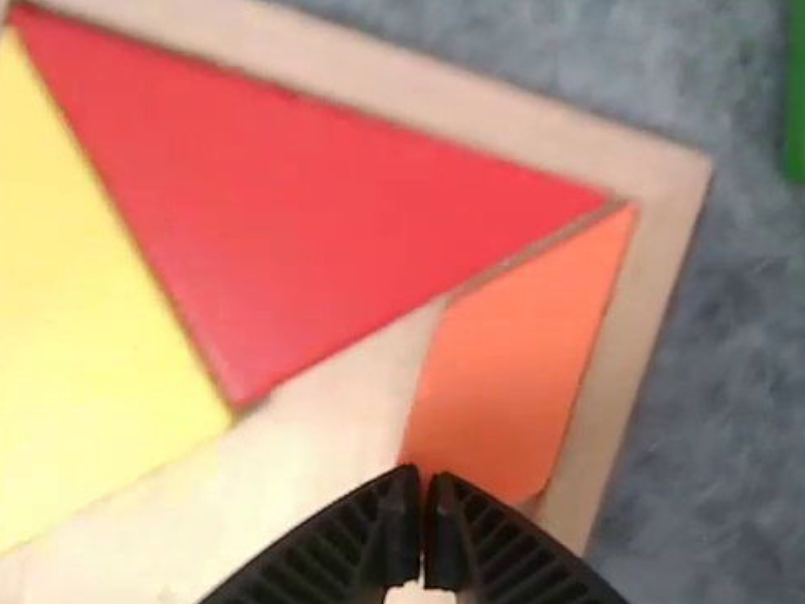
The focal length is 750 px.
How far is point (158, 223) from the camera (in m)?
0.119
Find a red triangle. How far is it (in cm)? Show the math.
Location: (296, 221)
Opposite edges: (218, 380), (311, 98)
Apparent size = √((311 - 218)² + (380 - 98)²) = 297 px
Physical size ≈ 4.7 cm
Depth = focal length · physical size / apparent size = 750 · 4.7 / 297 = 11.9 cm
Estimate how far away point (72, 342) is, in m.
0.121
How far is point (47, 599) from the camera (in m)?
0.131
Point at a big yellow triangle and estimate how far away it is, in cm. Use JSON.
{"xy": [67, 384], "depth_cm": 12.1}
